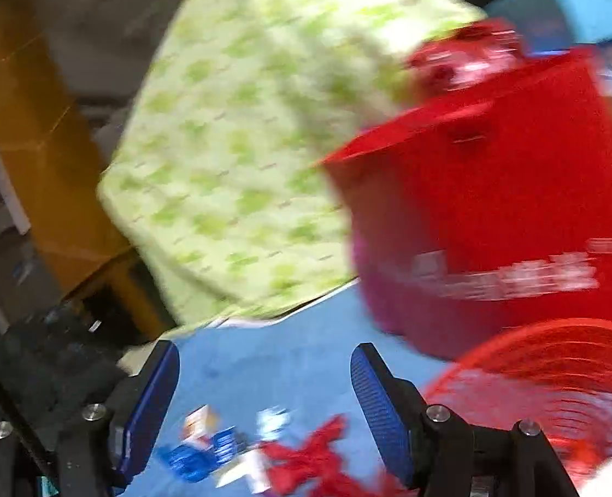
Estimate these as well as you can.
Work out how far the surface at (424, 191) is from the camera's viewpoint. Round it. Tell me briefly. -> Somewhere near 0.26 m.
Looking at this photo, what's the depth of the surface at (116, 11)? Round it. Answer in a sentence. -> The depth is 2.07 m.
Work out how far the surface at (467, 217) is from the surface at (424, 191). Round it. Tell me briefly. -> About 0.04 m apart.
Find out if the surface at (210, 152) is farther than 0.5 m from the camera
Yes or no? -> Yes.
